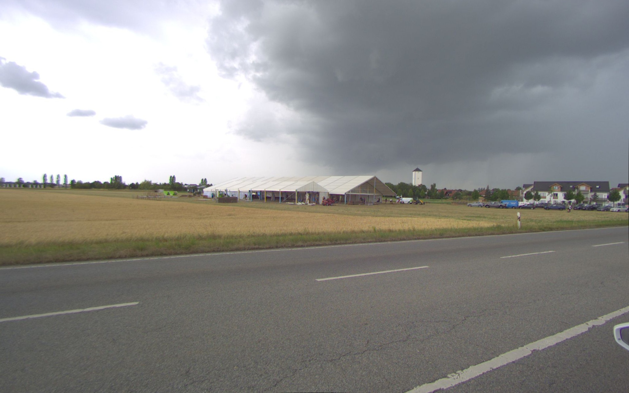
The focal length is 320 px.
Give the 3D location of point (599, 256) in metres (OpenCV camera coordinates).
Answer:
(7.75, 1.53, 8.86)

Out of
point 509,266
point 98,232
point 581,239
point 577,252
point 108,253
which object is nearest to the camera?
point 509,266

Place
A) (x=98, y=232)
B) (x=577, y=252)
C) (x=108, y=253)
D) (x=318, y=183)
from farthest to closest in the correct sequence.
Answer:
1. (x=318, y=183)
2. (x=98, y=232)
3. (x=577, y=252)
4. (x=108, y=253)

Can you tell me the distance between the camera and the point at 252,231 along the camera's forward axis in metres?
13.7

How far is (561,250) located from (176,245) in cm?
1172

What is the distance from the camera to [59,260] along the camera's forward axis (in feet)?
24.1

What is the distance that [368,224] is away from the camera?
18.1 m

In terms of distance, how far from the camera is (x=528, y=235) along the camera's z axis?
1440 cm

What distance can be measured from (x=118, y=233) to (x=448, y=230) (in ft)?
44.4

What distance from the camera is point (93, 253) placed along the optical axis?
26.0ft

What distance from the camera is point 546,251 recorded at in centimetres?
978

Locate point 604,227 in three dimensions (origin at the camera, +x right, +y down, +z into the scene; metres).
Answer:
(17.48, 1.68, 19.58)

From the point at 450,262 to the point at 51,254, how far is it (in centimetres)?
945

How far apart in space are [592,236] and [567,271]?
10.0m

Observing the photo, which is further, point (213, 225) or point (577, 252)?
point (213, 225)

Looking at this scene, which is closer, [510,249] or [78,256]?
[78,256]

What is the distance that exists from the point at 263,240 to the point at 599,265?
8.82 meters

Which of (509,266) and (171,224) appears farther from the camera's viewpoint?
(171,224)

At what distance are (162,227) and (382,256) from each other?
9575 mm

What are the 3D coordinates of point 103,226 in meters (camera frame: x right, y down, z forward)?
(-8.61, 1.08, 13.03)

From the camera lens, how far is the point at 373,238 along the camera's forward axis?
12.3 metres

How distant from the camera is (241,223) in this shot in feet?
53.1

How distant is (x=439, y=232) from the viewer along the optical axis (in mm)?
14425
